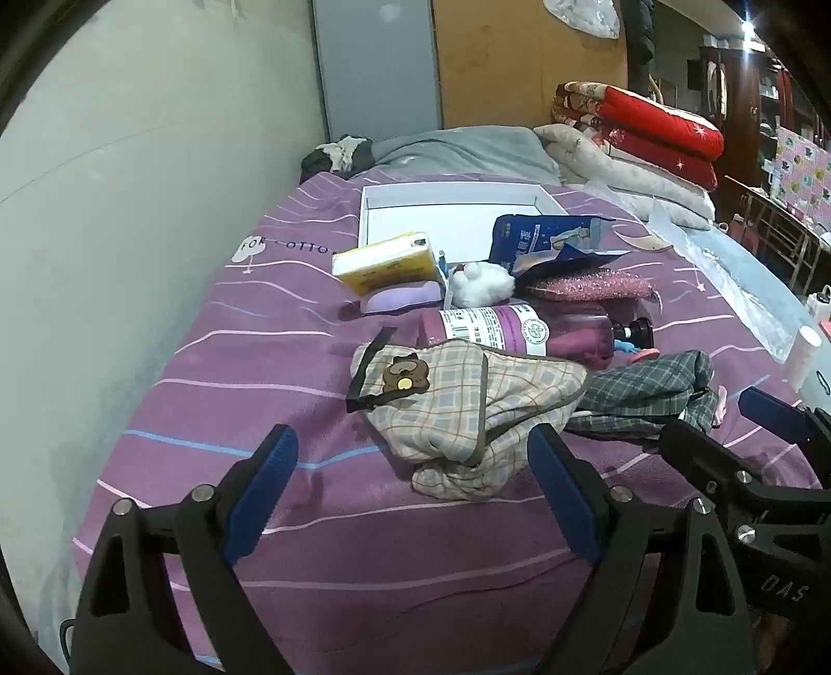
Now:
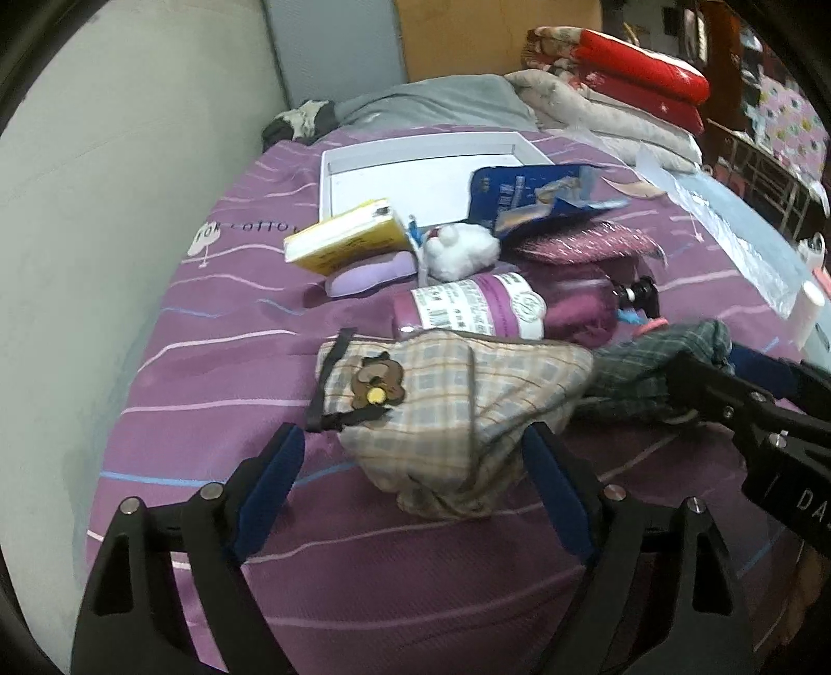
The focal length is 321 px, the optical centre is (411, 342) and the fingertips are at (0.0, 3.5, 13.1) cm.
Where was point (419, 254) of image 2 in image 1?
[445, 284]
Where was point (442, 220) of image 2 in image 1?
[466, 259]
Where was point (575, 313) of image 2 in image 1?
[575, 343]
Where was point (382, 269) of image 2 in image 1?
[413, 293]
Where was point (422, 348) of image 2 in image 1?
[445, 352]
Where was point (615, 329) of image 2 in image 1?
[610, 358]
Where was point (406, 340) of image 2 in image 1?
[432, 346]
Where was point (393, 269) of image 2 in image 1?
[423, 294]
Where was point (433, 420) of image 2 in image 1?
[451, 404]
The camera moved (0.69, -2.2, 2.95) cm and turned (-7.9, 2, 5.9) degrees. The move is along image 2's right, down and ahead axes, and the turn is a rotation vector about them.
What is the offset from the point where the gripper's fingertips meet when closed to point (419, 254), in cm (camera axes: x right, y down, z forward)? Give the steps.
Match in image 1: (445, 284)
Lens distortion: small
Corrected for the turn = (445, 284) rotated by (7.9, -2, -5.9) degrees = (426, 234)
Shift in y = 234 - 254 = -20 px
Pixels from centre = 234 - 342 = -108 px
Depth = (focal length × move down - pixels from centre × move ahead) / shift = (321 × (-2.2) - (-108) × 2.95) / (-20) = (-706.2 - (-318.6)) / (-20) = -387.6 / (-20) = 19.4 cm
Right of the camera ≈ 0.5 cm
Down from the camera ≈ -5.5 cm
Offset = (right, down, depth) - fingertips = (0.5, -5.5, 19.4) - (0.0, 3.5, 13.1) = (0.5, -9.0, 6.3) cm
Between the fingers? no
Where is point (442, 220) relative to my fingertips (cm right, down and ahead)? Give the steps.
Match in image 1: (466, 259)
Lens distortion: too large to triangulate
Depth ≈ 28.0 cm
Right of the camera ≈ 2.9 cm
Down from the camera ≈ -11.3 cm
Offset = (right, down, depth) - fingertips = (2.9, -11.3, 28.0) - (0.0, 3.5, 13.1) = (2.9, -14.8, 14.9) cm
Between the fingers? no
